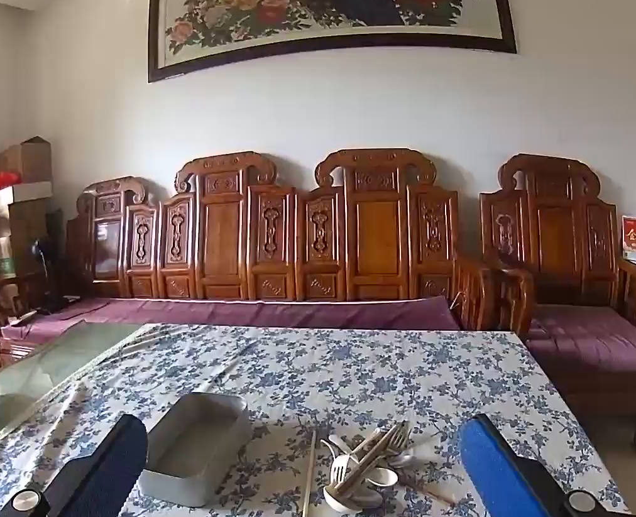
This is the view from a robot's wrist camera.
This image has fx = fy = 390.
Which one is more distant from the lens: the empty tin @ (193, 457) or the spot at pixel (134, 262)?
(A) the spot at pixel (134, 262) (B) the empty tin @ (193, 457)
(A)

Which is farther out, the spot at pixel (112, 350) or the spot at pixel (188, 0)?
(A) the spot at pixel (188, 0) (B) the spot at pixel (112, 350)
(A)

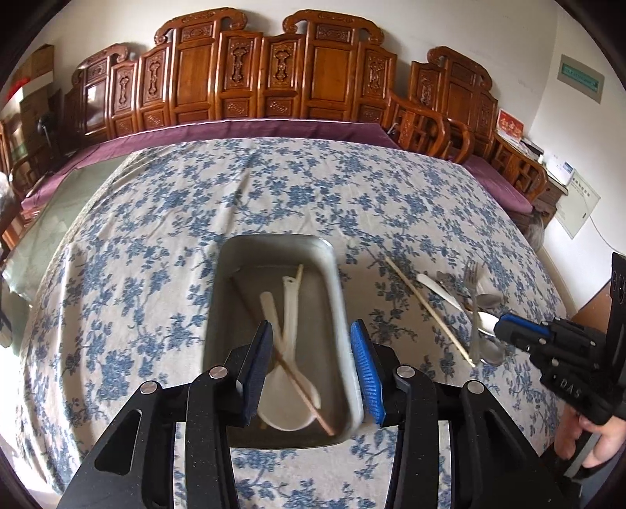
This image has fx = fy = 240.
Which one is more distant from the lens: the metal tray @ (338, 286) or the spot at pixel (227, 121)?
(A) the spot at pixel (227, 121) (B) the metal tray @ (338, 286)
(A)

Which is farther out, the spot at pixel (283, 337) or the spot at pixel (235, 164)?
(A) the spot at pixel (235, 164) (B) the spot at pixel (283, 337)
(A)

